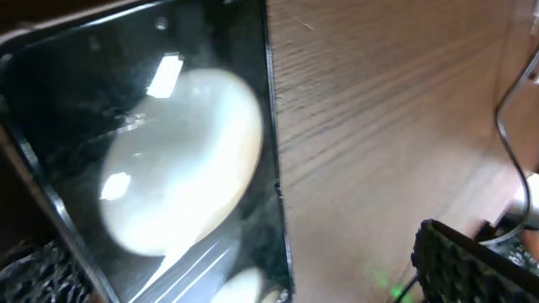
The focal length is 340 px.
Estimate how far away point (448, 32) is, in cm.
20.9
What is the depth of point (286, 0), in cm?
11.8
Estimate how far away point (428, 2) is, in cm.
18.1
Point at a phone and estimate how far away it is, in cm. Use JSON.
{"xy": [123, 93], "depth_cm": 7.4}
